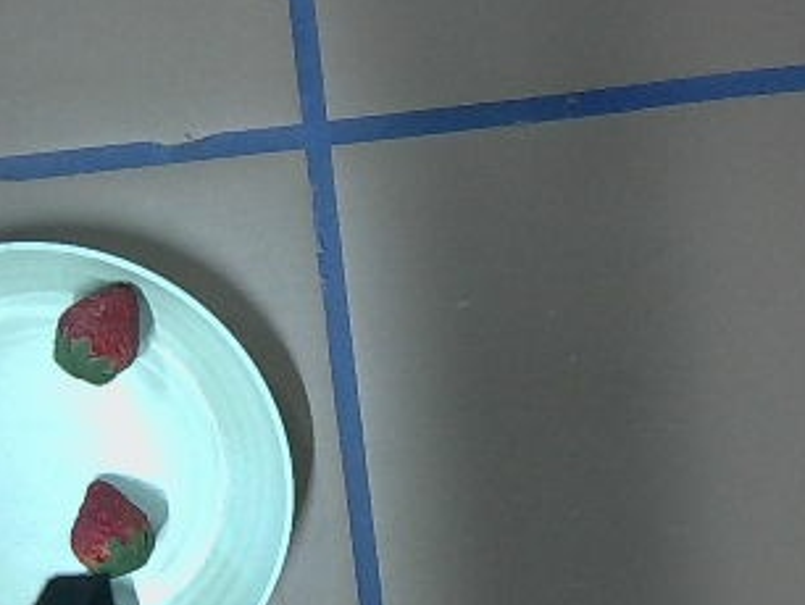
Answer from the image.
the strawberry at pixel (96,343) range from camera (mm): 453
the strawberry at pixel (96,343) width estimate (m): 0.030
